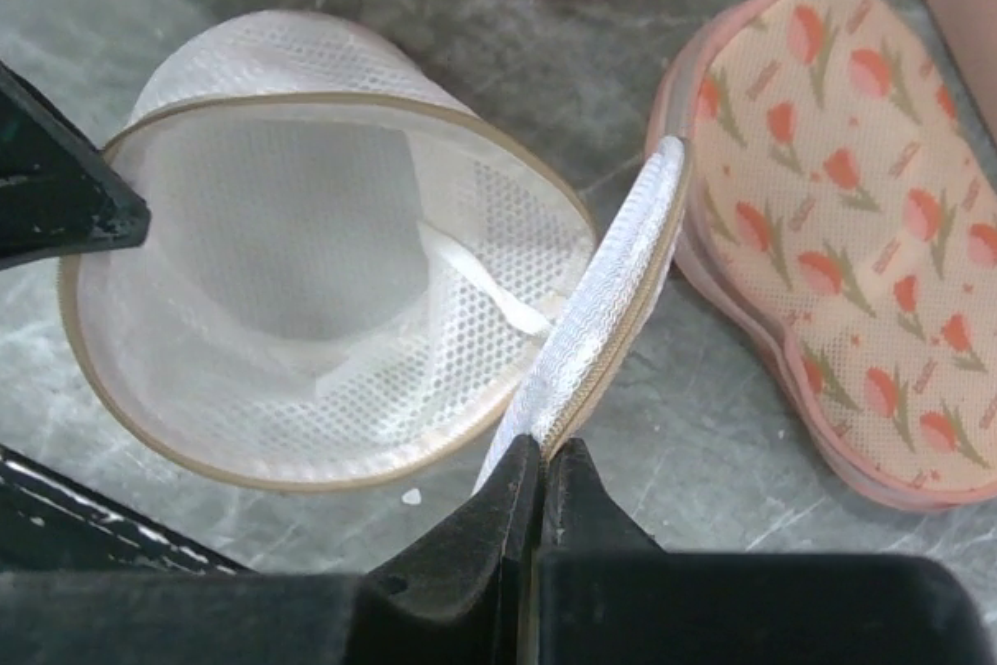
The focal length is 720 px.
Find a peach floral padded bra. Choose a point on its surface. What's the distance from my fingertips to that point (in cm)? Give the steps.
Where the fingertips would meet: at (551, 450), depth ≈ 14.9 cm
Peach floral padded bra: at (859, 249), depth ≈ 39.8 cm
Ahead = object depth - fingertip depth = 39.8 - 14.9 = 24.9 cm
Right of the fingertips ≈ 16.3 cm
Down from the fingertips ≈ -8.1 cm
Distance = √(ahead² + right² + down²) = √(24.9² + 16.3² + (-8.1)²) = 30.8 cm
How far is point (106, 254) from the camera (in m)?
0.211
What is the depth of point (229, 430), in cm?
25.9
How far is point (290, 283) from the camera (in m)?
0.278
